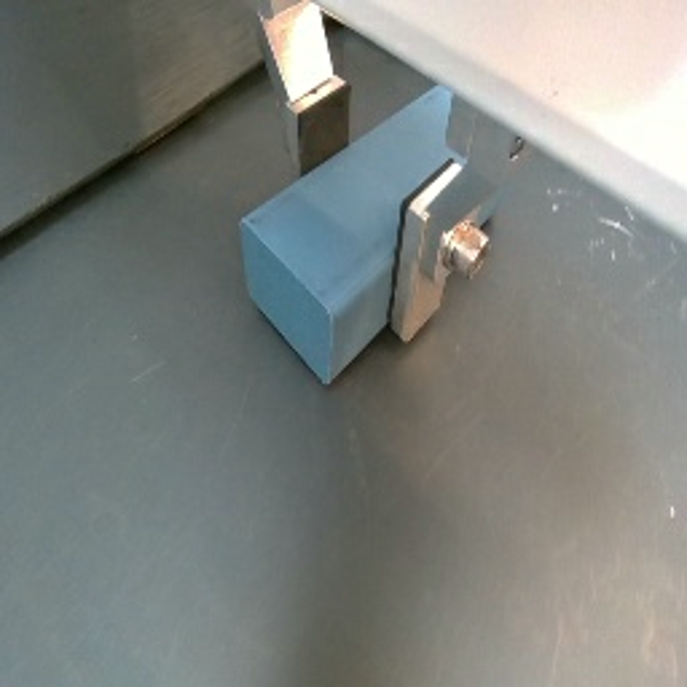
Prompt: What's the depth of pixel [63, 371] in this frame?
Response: 13.0 centimetres

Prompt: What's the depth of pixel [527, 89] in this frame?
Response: 6.6 centimetres

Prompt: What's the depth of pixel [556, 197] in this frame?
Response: 18.6 centimetres

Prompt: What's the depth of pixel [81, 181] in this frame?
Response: 16.4 centimetres

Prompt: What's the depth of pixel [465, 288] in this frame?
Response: 15.6 centimetres

